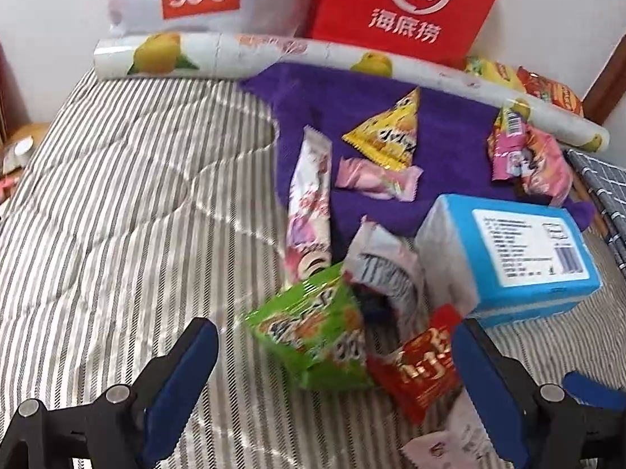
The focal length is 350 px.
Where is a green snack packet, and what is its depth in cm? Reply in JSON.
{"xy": [311, 326], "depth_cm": 17.3}
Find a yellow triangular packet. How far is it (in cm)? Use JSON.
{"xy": [386, 137], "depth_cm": 31.5}
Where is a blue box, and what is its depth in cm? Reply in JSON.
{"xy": [497, 260], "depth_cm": 21.7}
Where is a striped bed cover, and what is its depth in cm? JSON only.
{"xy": [145, 218], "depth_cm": 23.5}
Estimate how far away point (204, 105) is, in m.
0.330
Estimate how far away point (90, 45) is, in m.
0.408
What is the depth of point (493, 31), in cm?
51.4
